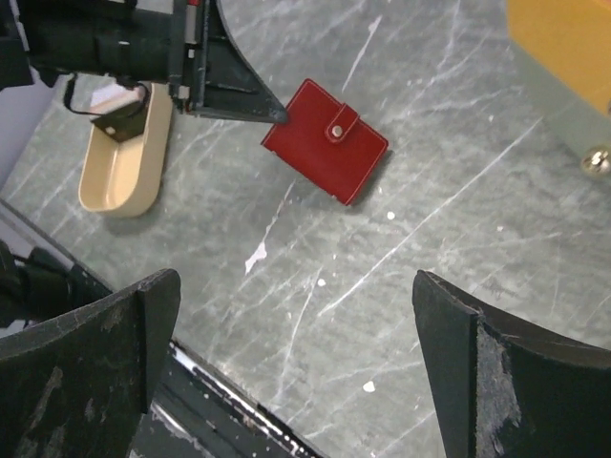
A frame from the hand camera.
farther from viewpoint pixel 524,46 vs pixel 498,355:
pixel 524,46
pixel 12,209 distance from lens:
0.658 m
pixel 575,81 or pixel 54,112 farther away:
pixel 54,112
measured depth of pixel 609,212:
0.328 m
